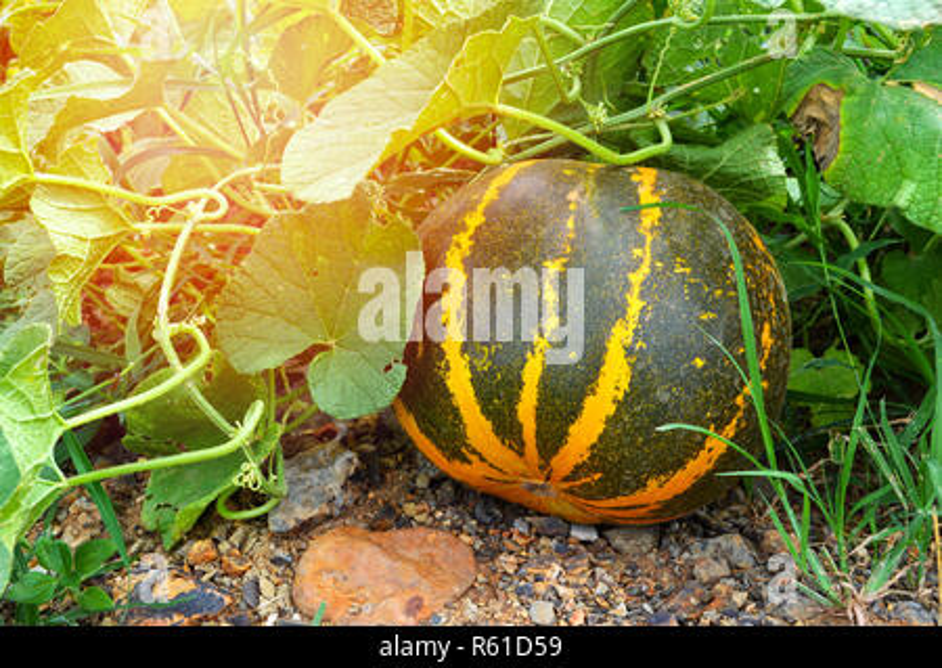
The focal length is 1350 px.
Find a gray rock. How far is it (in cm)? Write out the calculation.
Pixel: (312, 486)
Endpoints: (275, 532), (346, 449)
Span in the image = sqrt((346 - 275)^2 + (532 - 449)^2) = 109 px
Actual span: about 6.5 cm
Distance from the camera = focal length * actual span / span in the image = 1350 * 6.5 / 109 = 80.5 cm
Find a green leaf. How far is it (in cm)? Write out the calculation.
Pixel: (325, 302)
Endpoints: (315, 401), (342, 202)
Span in the image = sqrt((342 - 315)^2 + (401 - 202)^2) = 201 px
Actual span: about 10.9 cm
Distance from the camera = focal length * actual span / span in the image = 1350 * 10.9 / 201 = 73.2 cm
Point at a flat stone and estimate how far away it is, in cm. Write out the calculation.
Pixel: (382, 574)
Endpoints: (294, 583), (476, 568)
Span in the image = sqrt((476 - 294)^2 + (583 - 568)^2) = 183 px
Actual span: about 10.0 cm
Distance from the camera = focal length * actual span / span in the image = 1350 * 10.0 / 183 = 73.8 cm
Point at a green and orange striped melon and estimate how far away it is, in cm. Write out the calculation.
Pixel: (620, 357)
Endpoints: (428, 453), (758, 239)
Span in the image = sqrt((758 - 428)^2 + (453 - 239)^2) = 393 px
Actual span: about 21.1 cm
Distance from the camera = focal length * actual span / span in the image = 1350 * 21.1 / 393 = 72.5 cm
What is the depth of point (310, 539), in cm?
77.8
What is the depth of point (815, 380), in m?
0.88
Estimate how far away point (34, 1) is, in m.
0.77
